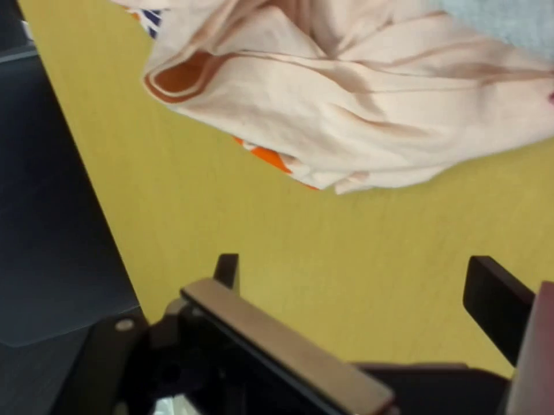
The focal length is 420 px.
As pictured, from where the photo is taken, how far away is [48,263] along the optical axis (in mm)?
672

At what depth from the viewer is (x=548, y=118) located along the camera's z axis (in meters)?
0.212

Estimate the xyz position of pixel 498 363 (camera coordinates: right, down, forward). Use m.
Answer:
(0.192, 0.136, 0.369)

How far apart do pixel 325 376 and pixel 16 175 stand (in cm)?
58.7

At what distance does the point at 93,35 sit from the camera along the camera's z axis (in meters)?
0.366

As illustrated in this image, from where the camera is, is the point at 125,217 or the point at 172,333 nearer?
the point at 172,333

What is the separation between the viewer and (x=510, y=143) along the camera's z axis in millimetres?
225

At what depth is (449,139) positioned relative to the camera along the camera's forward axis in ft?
0.761

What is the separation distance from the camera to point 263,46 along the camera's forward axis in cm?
25.1

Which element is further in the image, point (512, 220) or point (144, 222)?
point (144, 222)

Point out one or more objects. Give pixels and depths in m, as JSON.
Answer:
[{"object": "white towel", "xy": [544, 28], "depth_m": 0.186}]

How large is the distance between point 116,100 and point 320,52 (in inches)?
9.57

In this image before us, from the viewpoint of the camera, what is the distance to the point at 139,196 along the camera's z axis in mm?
514

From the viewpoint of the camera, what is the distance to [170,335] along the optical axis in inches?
4.27

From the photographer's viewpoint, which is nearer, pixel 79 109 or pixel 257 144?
pixel 257 144

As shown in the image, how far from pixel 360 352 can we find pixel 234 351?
42.1 cm

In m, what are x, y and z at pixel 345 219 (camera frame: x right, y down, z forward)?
(0.057, 0.010, 0.353)

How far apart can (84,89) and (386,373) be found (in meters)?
0.428
